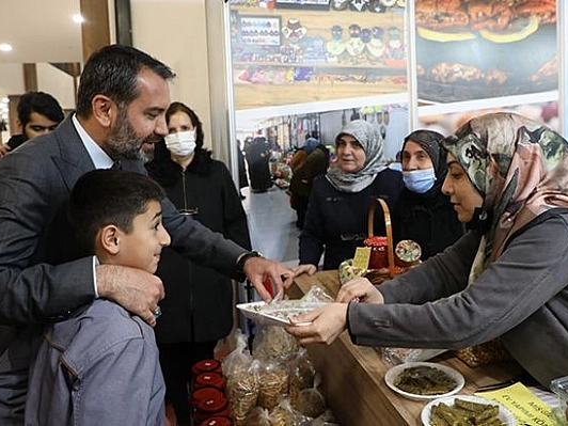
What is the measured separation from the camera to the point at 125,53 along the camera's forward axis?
1494 mm

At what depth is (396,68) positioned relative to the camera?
10.8ft

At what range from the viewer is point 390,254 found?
1.87 metres

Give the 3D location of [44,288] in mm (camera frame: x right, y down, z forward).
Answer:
(-484, 153, 1232)

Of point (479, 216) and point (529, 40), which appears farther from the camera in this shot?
point (529, 40)

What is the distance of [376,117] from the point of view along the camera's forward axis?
3282 millimetres

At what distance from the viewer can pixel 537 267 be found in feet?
3.87

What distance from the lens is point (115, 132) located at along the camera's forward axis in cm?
149

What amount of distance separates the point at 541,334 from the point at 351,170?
5.32 ft

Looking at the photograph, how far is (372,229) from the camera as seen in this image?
7.13 ft

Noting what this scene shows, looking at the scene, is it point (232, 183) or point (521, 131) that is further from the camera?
point (232, 183)

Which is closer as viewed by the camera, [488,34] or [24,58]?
[488,34]

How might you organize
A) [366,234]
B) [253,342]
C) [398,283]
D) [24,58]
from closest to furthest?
[398,283] → [253,342] → [366,234] → [24,58]

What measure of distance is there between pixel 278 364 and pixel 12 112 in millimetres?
8924

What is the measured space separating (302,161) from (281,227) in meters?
0.39

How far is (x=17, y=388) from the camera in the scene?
1424mm

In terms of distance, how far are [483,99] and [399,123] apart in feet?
1.86

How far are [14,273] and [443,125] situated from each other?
2.68 m

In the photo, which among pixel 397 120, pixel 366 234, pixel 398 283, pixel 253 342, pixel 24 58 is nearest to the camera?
pixel 398 283

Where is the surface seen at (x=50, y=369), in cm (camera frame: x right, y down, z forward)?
(-48, 32, 126)

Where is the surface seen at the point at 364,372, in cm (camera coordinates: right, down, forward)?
(19, 38, 141)

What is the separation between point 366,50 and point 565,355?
235cm

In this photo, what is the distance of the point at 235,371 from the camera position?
1766 millimetres
